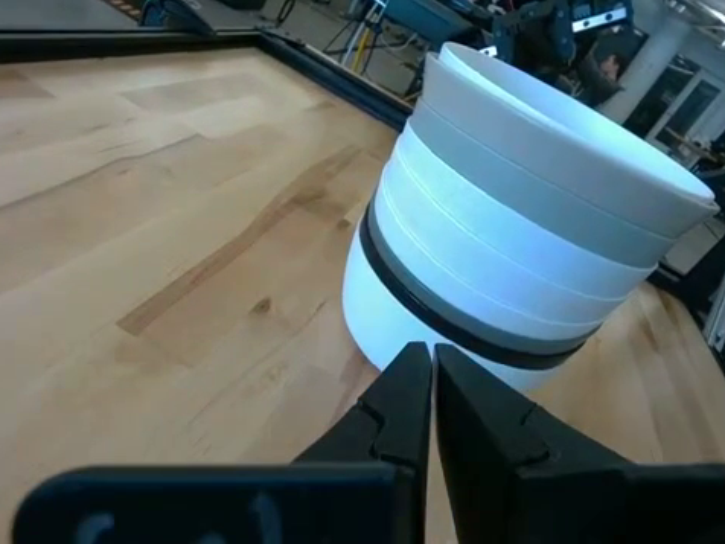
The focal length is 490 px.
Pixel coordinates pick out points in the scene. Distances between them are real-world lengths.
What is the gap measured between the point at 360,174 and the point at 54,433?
0.289 meters

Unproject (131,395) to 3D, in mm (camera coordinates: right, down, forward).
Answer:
(-89, 48, 194)

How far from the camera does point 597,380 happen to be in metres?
0.322

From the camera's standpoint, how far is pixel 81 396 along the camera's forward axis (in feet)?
0.611

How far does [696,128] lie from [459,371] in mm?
3916

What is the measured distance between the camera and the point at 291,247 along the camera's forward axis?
11.86 inches

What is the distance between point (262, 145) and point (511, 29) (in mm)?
301

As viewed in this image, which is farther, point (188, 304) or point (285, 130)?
point (285, 130)

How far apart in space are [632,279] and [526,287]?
0.045 metres

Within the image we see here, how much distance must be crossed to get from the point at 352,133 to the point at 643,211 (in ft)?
1.074

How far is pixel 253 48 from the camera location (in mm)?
544

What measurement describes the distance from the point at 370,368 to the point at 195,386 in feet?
0.281

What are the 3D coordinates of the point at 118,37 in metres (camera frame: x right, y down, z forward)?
(-0.201, -0.193, 0.416)

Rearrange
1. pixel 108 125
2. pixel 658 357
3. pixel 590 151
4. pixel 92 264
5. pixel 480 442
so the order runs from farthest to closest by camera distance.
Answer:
1. pixel 658 357
2. pixel 108 125
3. pixel 92 264
4. pixel 590 151
5. pixel 480 442

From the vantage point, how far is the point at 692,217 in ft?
0.587

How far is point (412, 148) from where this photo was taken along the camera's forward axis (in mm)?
211

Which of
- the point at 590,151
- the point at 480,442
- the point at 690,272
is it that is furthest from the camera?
the point at 690,272

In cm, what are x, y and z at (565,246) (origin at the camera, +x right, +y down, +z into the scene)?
(7.9, -1.0, 18.8)

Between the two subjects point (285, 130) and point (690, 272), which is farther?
point (690, 272)

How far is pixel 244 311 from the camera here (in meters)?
0.249

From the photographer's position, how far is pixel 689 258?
62.7 cm

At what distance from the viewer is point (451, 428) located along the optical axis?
8.3 centimetres

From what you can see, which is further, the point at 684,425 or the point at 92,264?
the point at 684,425
